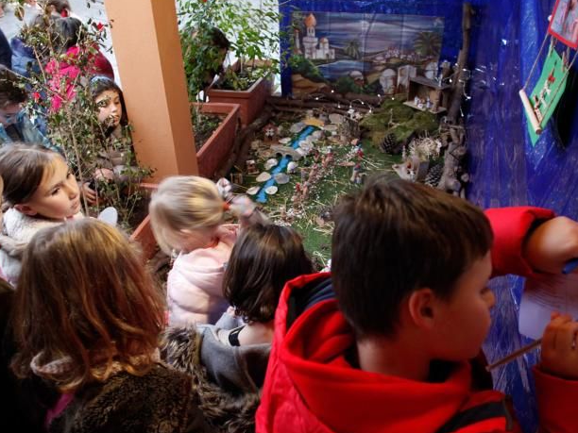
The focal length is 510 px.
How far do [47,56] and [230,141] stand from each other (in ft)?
6.50

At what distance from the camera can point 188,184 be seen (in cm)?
231

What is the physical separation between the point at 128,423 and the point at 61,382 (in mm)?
190

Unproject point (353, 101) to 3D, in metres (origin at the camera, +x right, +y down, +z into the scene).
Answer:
(0.75, -1.34, 6.03)

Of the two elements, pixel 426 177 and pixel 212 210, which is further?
pixel 426 177

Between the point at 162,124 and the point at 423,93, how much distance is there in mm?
3175

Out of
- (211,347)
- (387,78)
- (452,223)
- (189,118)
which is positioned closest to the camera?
(452,223)

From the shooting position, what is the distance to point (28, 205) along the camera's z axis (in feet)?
7.23

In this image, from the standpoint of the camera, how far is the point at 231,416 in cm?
165

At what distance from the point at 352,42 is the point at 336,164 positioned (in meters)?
1.79

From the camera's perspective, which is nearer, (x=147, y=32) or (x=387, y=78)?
(x=147, y=32)

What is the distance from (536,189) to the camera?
5.93 ft

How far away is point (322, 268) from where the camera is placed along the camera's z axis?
3.28m

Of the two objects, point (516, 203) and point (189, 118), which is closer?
point (516, 203)

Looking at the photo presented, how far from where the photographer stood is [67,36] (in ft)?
11.5

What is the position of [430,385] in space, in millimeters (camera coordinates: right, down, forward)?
(247, 297, 882)

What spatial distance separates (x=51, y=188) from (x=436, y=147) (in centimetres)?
346

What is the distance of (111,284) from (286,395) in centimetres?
59

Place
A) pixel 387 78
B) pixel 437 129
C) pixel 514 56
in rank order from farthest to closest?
pixel 387 78, pixel 437 129, pixel 514 56

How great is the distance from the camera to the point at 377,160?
16.3 feet

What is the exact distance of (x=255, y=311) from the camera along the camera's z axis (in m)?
1.65

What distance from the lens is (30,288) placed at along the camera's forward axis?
1263mm

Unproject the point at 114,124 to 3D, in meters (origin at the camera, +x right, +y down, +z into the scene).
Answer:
(-1.24, -0.64, 3.63)
